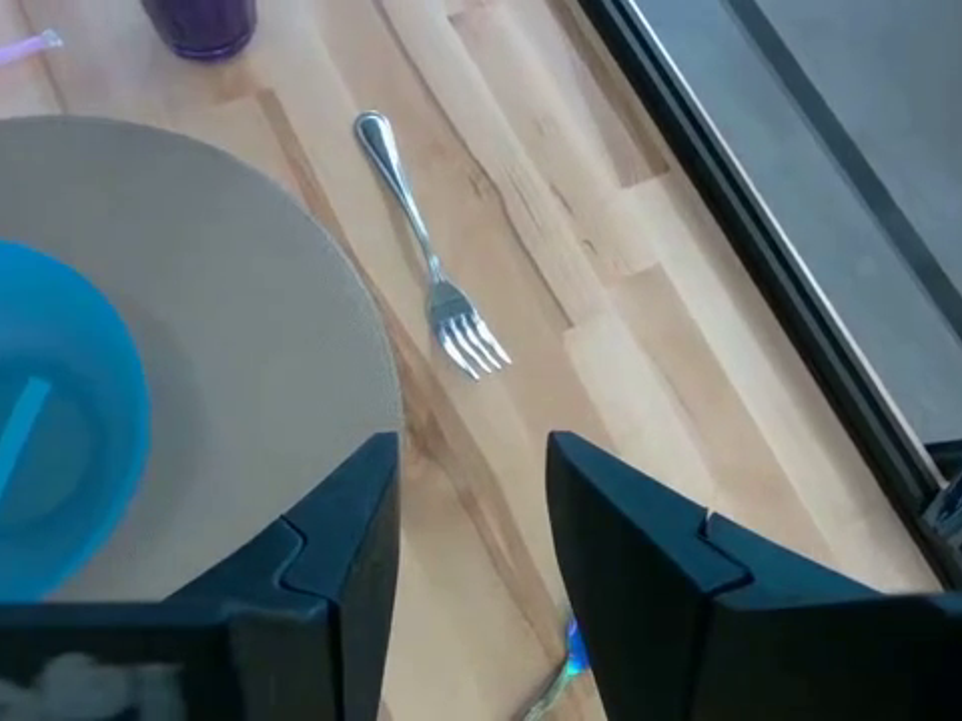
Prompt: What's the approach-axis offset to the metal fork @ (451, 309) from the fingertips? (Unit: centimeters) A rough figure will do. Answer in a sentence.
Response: For the fingertips to be even with the metal fork @ (451, 309), the arm must advance 27 centimeters.

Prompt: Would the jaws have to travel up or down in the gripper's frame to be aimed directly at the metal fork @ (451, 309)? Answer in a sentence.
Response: In gripper coordinates, pointing straight at the metal fork @ (451, 309) requires the gripper to move down.

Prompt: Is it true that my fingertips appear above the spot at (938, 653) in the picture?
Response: Yes.

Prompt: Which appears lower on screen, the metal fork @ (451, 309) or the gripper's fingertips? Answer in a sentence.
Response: The gripper's fingertips are lower in the image.

